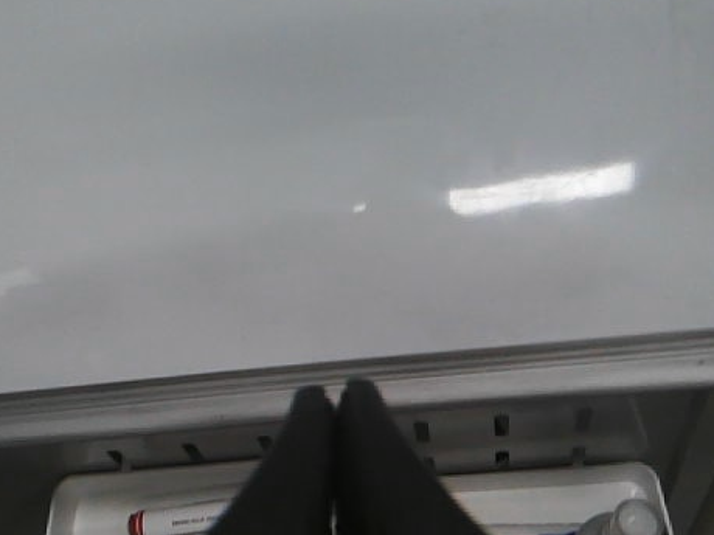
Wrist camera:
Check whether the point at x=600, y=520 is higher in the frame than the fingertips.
no
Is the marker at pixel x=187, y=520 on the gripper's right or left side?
left
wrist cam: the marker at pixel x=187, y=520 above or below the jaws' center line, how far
down 0.207 m
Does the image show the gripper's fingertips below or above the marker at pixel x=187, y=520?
above
